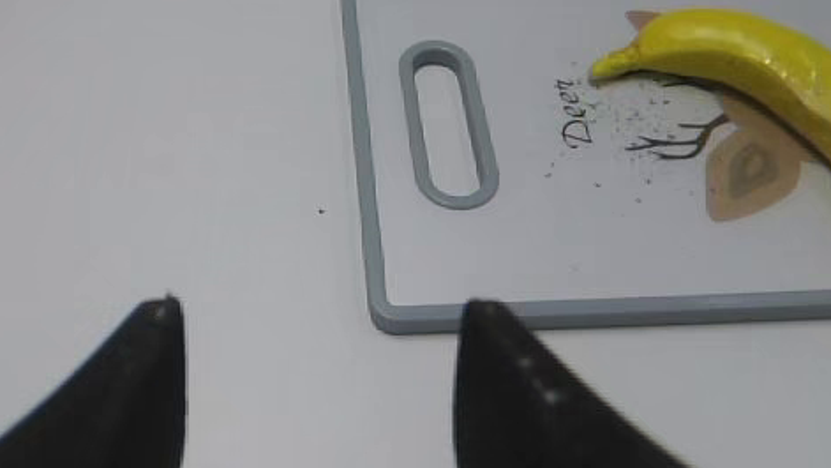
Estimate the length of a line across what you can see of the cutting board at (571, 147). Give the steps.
Physical span ≈ 21.6 cm
Endpoints: (356, 157), (798, 138)
Span in the image = sqrt((798 - 356)^2 + (157 - 138)^2) = 442 px
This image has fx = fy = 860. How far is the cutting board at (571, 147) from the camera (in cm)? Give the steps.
Distance = focal length * physical span / span in the image = 860 * 21.6 / 442 = 42.0 cm
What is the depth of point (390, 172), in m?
0.425
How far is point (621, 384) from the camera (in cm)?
35.6
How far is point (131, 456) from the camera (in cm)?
9.0
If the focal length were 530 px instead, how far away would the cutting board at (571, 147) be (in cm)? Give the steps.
Distance = focal length * physical span / span in the image = 530 * 21.6 / 442 = 25.9 cm
